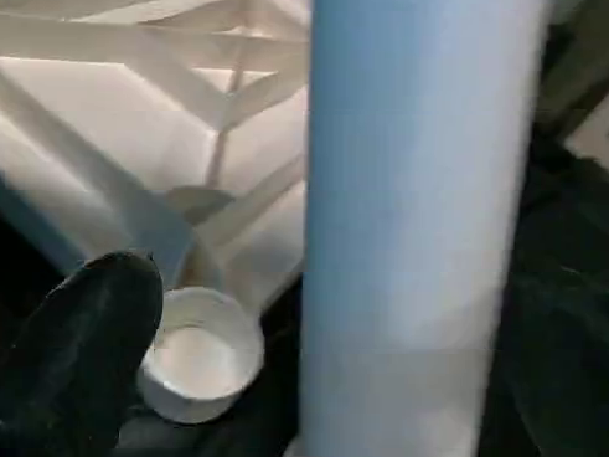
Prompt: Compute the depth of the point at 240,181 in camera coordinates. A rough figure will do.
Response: about 13 inches

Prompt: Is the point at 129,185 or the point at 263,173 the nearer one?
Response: the point at 129,185

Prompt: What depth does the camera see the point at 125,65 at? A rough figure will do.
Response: about 14 inches

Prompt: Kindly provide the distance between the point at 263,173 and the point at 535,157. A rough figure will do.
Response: about 15 inches

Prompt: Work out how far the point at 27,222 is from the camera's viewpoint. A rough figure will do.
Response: about 10 inches

